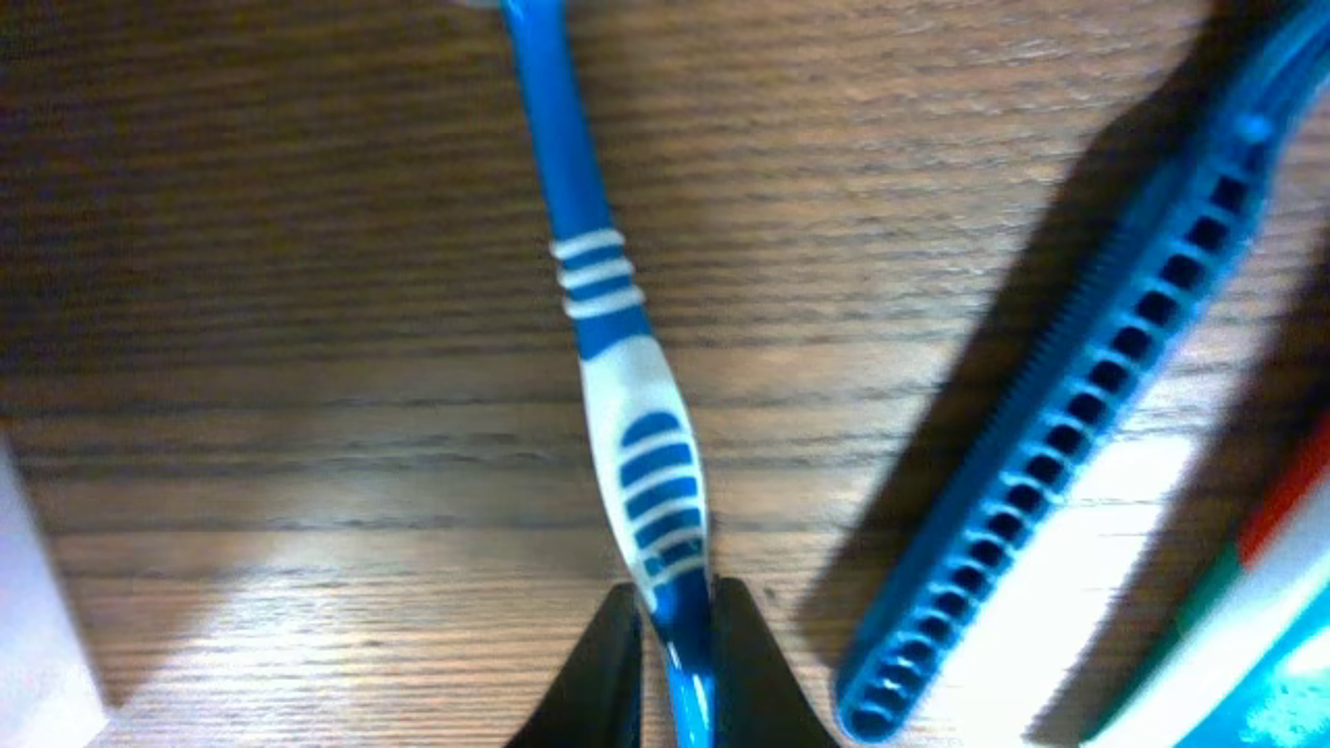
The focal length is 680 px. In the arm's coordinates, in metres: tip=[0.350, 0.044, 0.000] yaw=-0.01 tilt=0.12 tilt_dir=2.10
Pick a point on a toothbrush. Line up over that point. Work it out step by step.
Toothbrush: pixel (645, 445)
Where the gripper would land: (658, 614)
Offset right in the picture ≈ -0.002 m
Offset up in the picture ≈ 0.025 m
Picture right, in the arm's axes = (cos(yaw), sin(yaw)) = (cos(-0.01), sin(-0.01)) = (1.000, -0.010)
Picture up, in the arm's axes = (-sin(yaw), cos(yaw)) = (0.010, 1.000)
Move = offset right × picture right + offset up × picture up = -0.002 × (1.000, -0.010) + 0.025 × (0.010, 1.000) = (-0.002, 0.025) m
Goal = tip + move = (0.350, 0.044) + (-0.002, 0.025) = (0.348, 0.069) m
Distance to move = √((-0.002)² + 0.025²) = 0.025 m
Lined up before the move (within 0.02 m)? 0.025 ≥ 0.02, so no
